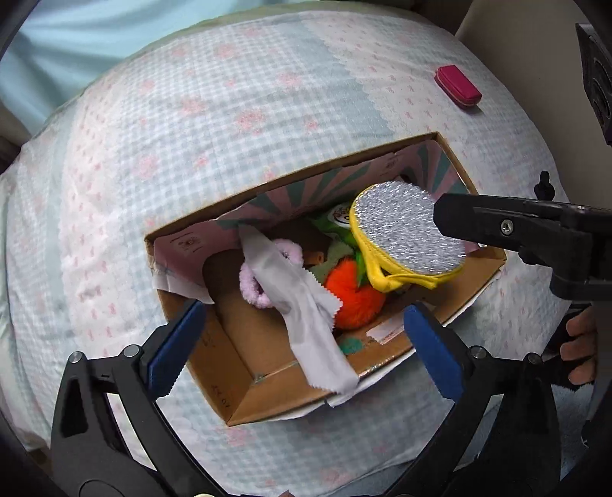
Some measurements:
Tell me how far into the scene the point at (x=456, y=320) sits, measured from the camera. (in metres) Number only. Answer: 0.263
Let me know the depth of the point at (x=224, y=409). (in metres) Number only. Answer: 0.141
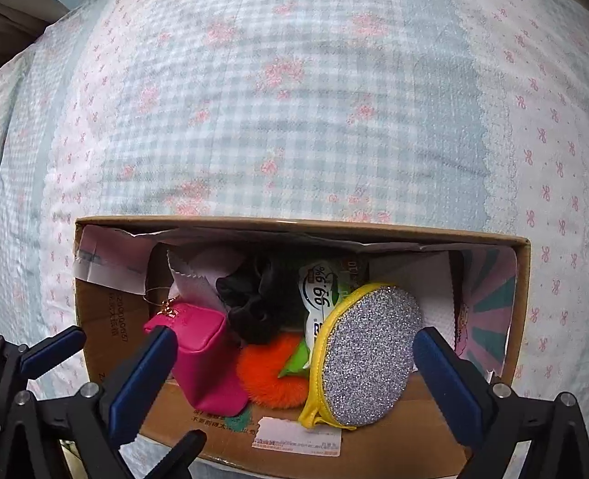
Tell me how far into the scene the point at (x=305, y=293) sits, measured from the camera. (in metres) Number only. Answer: 0.192
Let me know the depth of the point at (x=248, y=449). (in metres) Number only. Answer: 0.162
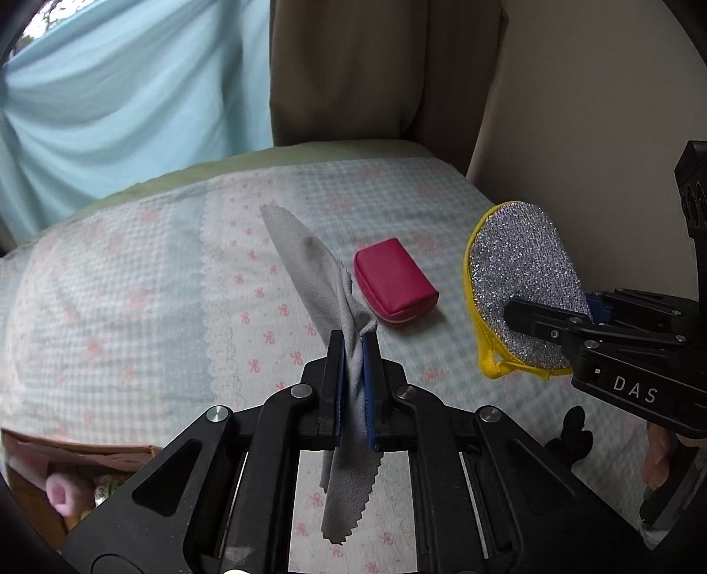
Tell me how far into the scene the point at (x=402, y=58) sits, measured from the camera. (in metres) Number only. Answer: 0.474
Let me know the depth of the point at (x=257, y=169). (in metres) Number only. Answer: 0.491
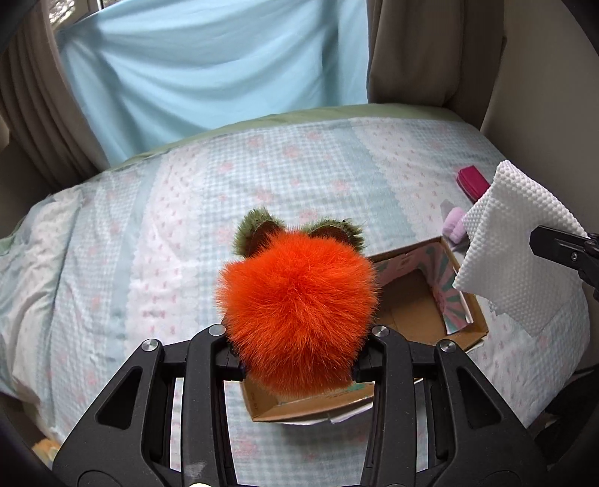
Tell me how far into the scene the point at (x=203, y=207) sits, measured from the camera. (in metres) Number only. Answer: 0.488
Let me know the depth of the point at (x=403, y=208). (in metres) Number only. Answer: 0.449
